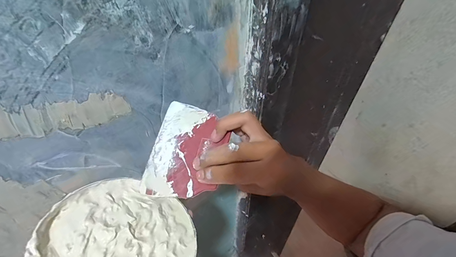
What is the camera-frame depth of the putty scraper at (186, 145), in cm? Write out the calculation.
Edges: (196, 106), (173, 196)
Actual span across the view ≈ 11.2 cm
Span in the image = sqrt((196 - 173)^2 + (196 - 106)^2) = 93 px
Focal length ≈ 230 px
Depth = focal length * actual span / span in the image = 230 * 11.2 / 93 = 27.7 cm
